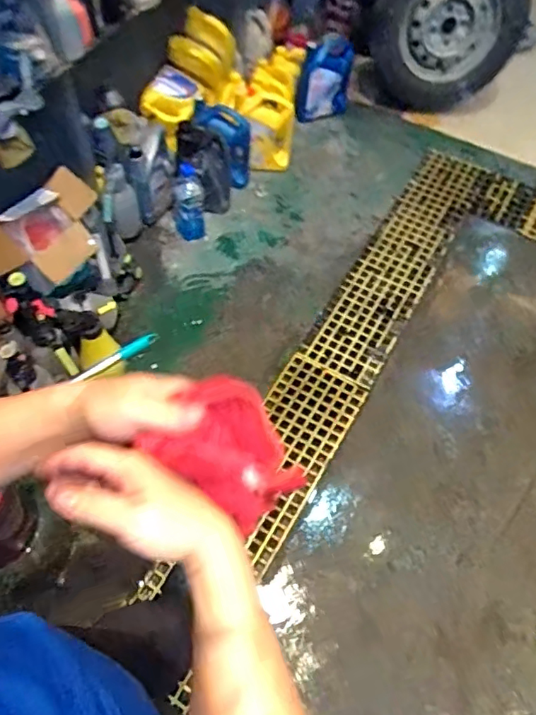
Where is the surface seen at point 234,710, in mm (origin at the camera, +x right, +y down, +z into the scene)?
(-21, 226, 316)

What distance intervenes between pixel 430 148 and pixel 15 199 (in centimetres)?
177.5

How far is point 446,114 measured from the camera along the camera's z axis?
258.9 centimetres

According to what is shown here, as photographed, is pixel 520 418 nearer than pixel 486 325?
Yes

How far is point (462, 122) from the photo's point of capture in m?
2.60

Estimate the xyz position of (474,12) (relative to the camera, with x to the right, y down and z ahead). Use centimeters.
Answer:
(86.1, -144.1, 244.5)

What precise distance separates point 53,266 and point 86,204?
8.19 inches

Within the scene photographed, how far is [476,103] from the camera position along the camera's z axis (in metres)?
2.60

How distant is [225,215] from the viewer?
204.0 centimetres

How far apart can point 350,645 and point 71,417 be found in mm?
1213

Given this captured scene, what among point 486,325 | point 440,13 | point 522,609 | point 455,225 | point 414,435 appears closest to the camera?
point 522,609

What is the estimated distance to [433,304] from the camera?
1991 millimetres

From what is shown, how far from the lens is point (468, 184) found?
2.40 metres

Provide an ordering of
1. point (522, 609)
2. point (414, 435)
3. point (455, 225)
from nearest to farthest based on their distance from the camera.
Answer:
1. point (522, 609)
2. point (414, 435)
3. point (455, 225)

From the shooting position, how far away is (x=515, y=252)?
2214mm

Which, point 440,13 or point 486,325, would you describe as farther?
point 440,13

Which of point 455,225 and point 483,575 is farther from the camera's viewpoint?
point 455,225

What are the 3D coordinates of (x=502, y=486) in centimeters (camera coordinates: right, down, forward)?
(70.9, 39.7, 162.7)

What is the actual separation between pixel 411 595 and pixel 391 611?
74 mm

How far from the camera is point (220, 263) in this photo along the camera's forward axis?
6.405 feet

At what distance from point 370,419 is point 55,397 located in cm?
141.5

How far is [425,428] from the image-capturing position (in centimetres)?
173.9

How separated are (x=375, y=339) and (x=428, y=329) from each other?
194 mm
